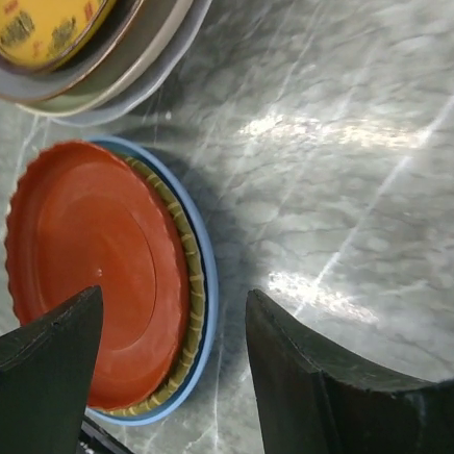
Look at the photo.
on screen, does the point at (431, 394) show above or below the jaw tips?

below

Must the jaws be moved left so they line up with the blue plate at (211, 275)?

no

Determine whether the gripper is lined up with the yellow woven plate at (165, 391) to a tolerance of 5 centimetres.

no

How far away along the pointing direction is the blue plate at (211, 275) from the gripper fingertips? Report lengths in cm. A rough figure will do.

5 centimetres

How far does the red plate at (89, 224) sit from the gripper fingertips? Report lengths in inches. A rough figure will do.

6 inches

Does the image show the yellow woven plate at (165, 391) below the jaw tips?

yes

